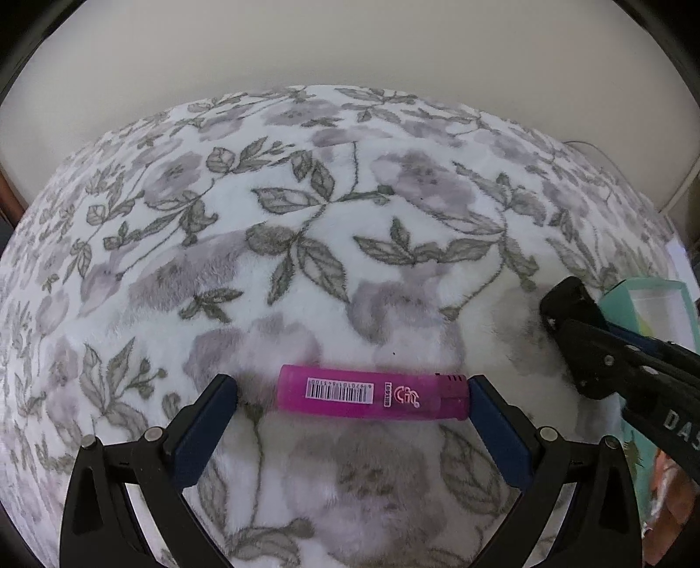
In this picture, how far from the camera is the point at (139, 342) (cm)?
11.3 centimetres.
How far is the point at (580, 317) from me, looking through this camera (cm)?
9.9 centimetres.
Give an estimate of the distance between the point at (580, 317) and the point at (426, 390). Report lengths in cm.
9.1 centimetres.
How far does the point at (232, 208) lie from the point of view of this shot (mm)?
154 millimetres.
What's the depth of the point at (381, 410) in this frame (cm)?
9.7 centimetres.
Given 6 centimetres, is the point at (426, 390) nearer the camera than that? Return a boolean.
False
